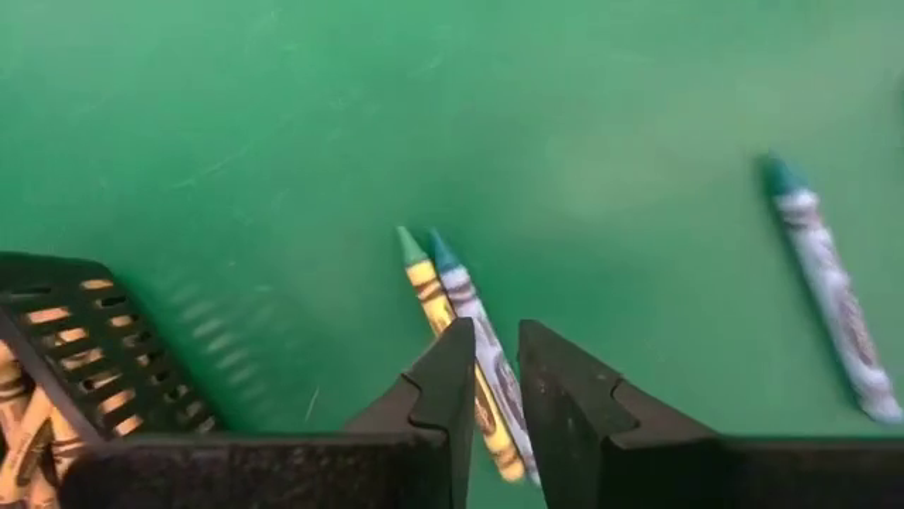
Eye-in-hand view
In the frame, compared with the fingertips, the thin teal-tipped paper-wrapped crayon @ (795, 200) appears higher.
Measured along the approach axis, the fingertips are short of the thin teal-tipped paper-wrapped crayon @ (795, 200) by 37 mm.
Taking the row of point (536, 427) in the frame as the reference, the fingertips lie above it.
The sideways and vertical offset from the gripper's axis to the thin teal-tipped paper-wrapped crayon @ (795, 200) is 91 mm to the right and 26 mm up.
